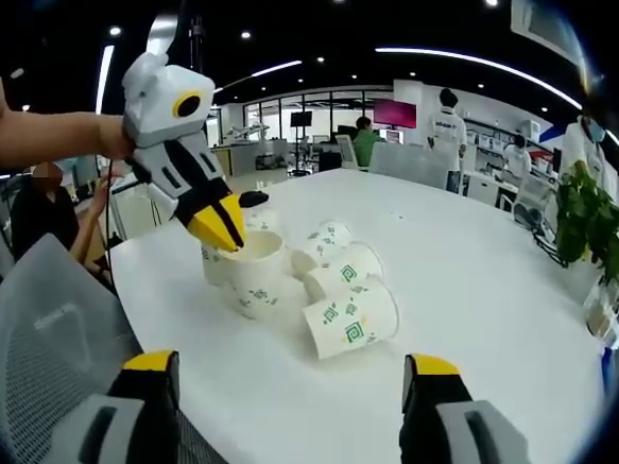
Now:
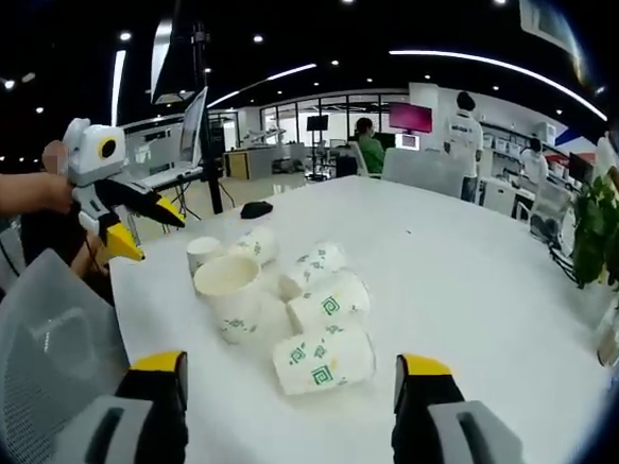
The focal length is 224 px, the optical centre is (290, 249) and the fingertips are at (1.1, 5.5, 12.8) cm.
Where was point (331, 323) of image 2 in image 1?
[354, 285]
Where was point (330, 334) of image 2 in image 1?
[357, 294]
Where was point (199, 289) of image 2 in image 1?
[229, 256]
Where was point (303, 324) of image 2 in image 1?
[325, 290]
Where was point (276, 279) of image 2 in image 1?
[289, 256]
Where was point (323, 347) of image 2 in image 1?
[353, 305]
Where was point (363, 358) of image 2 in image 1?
[389, 314]
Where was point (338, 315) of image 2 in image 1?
[356, 281]
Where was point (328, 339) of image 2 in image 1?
[356, 297]
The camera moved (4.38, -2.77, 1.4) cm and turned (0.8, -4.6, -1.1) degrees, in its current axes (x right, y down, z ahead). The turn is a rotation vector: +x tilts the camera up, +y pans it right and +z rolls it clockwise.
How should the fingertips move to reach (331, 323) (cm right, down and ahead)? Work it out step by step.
In image 1: (354, 285)
Lens distortion: small
Without the rotation = (354, 285) rotated by (-0.8, 4.6, 1.1) degrees = (373, 291)
Disparity in x = 373 - 331 = 42 px
Pixels from centre = 373 - 290 = 83 px
Depth = (focal length * move right - pixels from centre * move ahead) / disparity = (224 * 4.38 - 83 * 1.4) / 42 = (981.12 - 116.2) / 42 = 864.92 / 42 = 20.6 cm
Right of the camera ~ 4.0 cm
Down from the camera ~ 7.2 cm
From the fingertips = (right, down, depth) - fingertips = (4.0, 7.2, 20.6) - (1.1, 5.5, 12.8) = (2.9, 1.7, 7.8) cm
Between the fingers? no
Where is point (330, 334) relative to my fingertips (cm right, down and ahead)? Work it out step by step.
In image 1: (357, 294)
Lens distortion: small
Without the rotation = (357, 294) rotated by (-0.8, 4.6, 1.1) degrees = (376, 300)
Disparity in x = 376 - 330 = 46 px
Pixels from centre = 376 - 290 = 86 px
Depth = (focal length * move right - pixels from centre * move ahead) / disparity = (224 * 4.38 - 86 * 1.4) / 46 = (981.12 - 120.4) / 46 = 860.72 / 46 = 18.7 cm
Right of the camera ~ 3.6 cm
Down from the camera ~ 7.6 cm
From the fingertips = (right, down, depth) - fingertips = (3.6, 7.6, 18.7) - (1.1, 5.5, 12.8) = (2.5, 2.1, 5.9) cm
Between the fingers? no
